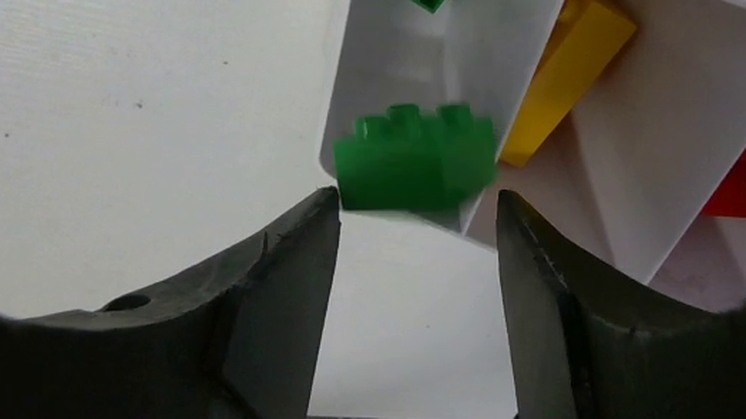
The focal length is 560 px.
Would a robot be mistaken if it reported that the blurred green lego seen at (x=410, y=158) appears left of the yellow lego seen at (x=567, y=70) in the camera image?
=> no
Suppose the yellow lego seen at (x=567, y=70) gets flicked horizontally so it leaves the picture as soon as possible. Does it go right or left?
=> right
